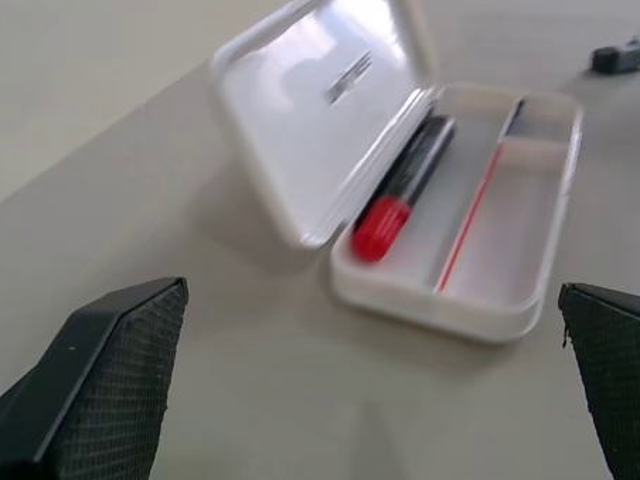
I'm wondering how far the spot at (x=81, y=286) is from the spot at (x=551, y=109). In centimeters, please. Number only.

28.5

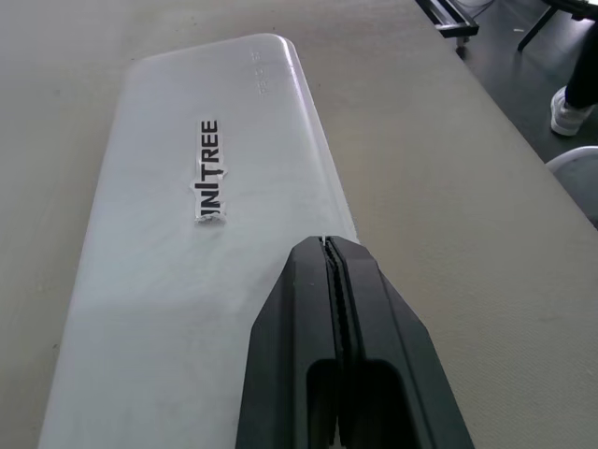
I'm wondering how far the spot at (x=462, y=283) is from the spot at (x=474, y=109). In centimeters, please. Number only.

10.7

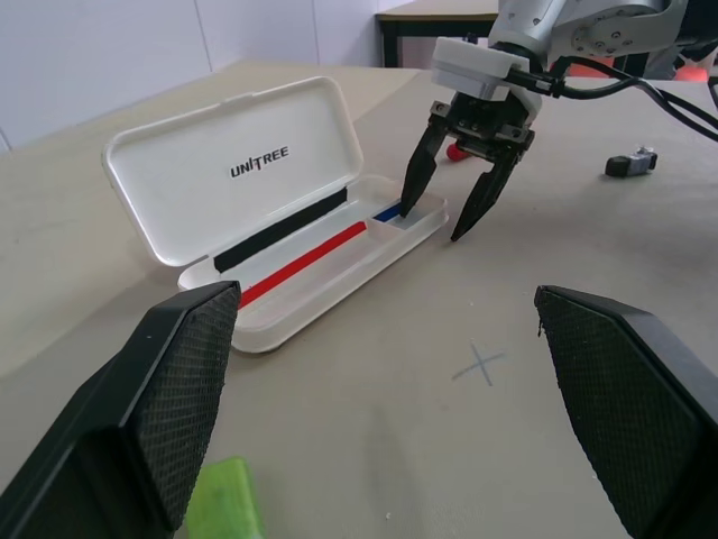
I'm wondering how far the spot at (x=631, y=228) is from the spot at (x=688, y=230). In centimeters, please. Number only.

3.8

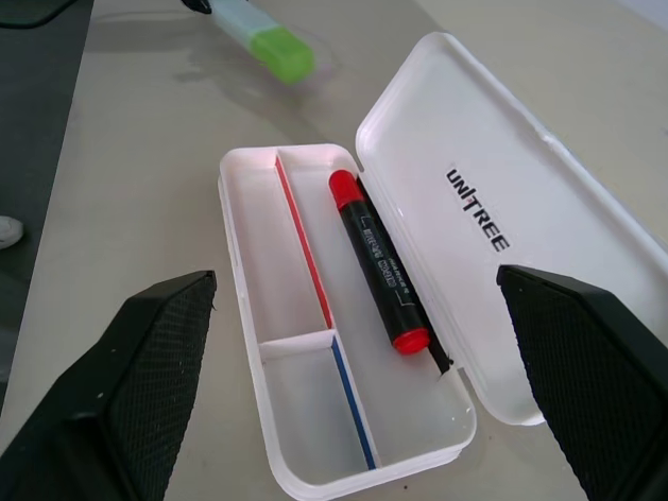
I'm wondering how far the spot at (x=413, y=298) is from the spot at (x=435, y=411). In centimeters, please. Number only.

5.4

